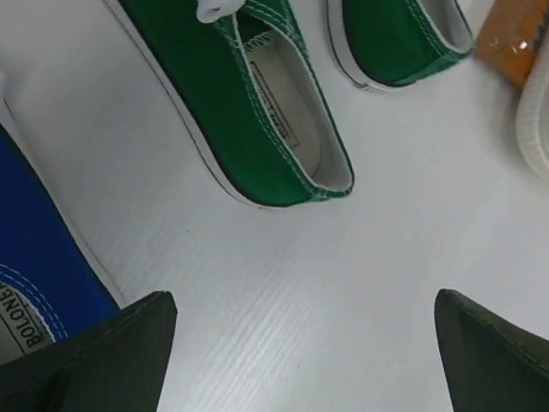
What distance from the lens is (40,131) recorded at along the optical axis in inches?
9.61

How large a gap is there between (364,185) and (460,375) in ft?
0.63

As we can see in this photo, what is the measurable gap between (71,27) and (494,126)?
0.27 m

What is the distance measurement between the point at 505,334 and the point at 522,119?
9.46 inches

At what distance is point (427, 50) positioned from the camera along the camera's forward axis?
23.7 cm

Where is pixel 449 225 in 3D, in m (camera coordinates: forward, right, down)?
(0.325, 0.122, 0.014)

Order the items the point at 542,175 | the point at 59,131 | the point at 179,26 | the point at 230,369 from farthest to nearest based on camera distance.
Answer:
the point at 542,175 > the point at 230,369 > the point at 59,131 > the point at 179,26

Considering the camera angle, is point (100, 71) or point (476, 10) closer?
point (100, 71)

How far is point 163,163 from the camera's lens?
26.3cm

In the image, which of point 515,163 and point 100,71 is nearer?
point 100,71

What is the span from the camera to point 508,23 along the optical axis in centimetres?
30.0

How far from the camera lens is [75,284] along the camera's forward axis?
21.3 cm

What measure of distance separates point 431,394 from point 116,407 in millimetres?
285

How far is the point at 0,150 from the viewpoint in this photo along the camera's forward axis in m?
0.21

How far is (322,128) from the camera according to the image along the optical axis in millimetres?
234

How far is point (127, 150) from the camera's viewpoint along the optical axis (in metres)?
0.26

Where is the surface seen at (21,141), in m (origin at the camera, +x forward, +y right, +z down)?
(0.230, -0.117, -0.030)

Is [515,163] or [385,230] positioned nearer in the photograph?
[385,230]

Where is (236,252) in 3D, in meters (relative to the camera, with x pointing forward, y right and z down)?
(0.279, -0.022, 0.027)

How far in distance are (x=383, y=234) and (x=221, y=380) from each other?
137 mm

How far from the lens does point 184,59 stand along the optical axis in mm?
227

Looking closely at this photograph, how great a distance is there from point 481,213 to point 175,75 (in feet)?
0.75

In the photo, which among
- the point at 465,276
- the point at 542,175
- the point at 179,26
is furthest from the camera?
the point at 465,276
